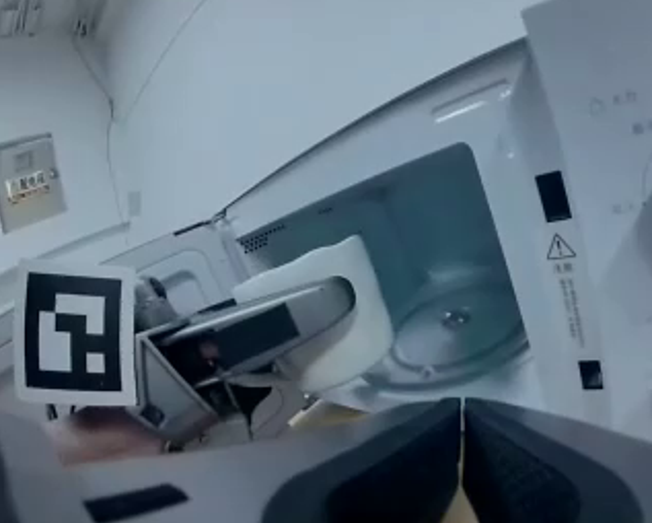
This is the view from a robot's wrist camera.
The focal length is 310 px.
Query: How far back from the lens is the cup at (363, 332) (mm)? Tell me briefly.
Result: About 209 millimetres.
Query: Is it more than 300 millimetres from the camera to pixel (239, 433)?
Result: nope
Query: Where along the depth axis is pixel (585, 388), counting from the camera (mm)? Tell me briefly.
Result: 125 millimetres.
